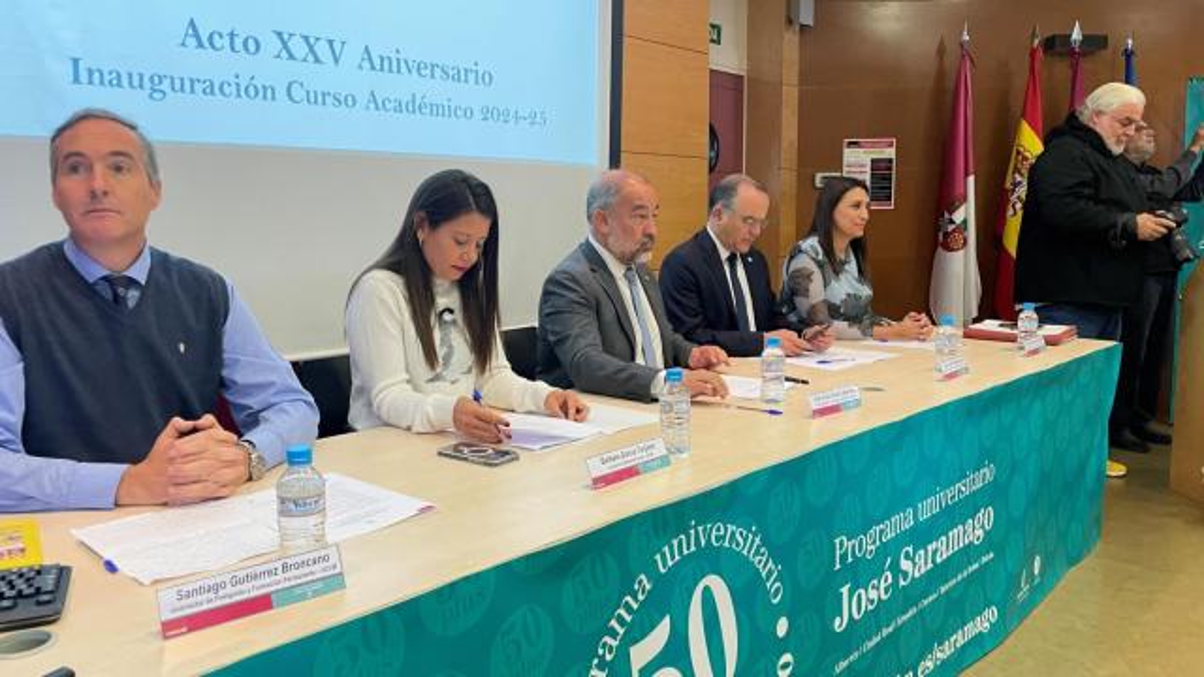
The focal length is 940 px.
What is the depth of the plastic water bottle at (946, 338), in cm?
285.9
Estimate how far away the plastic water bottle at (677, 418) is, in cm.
182.1
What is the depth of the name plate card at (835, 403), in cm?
207.8
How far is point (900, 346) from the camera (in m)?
3.307
